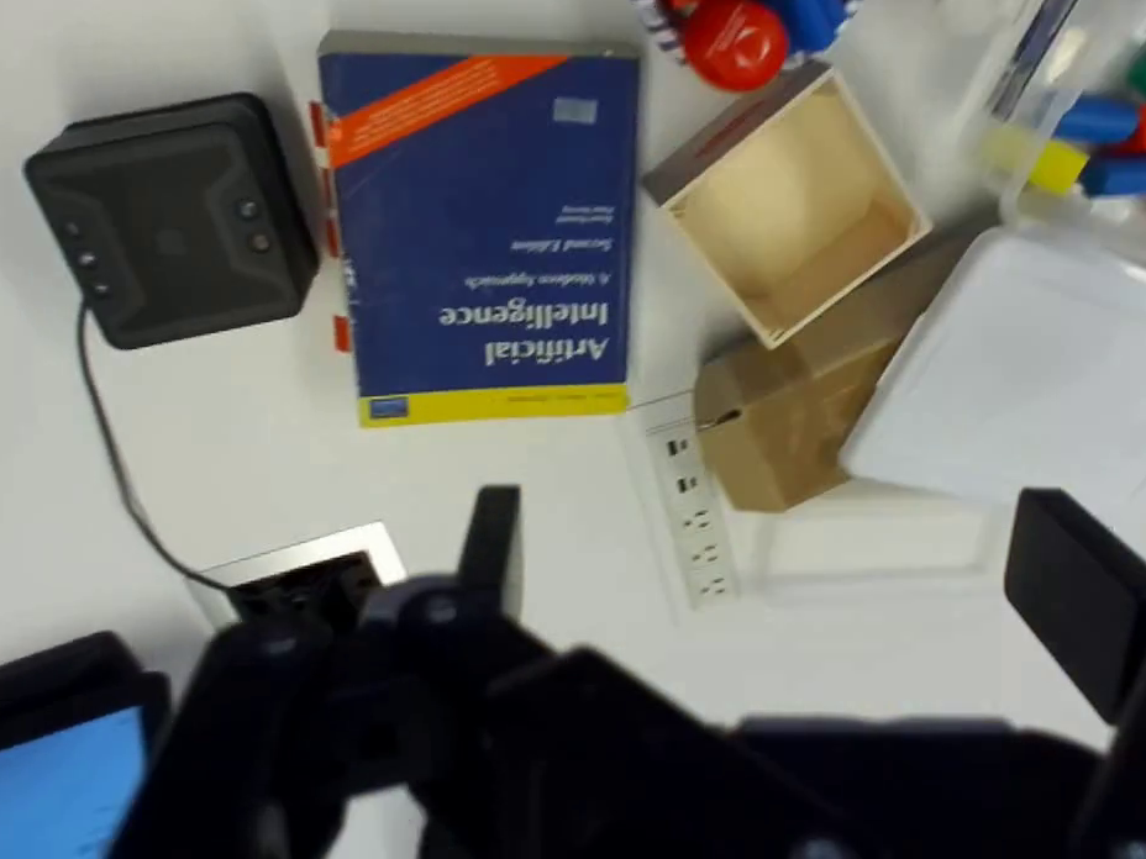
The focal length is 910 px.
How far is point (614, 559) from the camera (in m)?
0.768
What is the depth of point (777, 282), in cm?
65.6
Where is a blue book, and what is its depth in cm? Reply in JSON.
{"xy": [488, 237], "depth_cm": 57.1}
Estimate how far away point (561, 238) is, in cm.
58.0
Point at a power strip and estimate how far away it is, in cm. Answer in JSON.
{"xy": [697, 515], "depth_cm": 75.9}
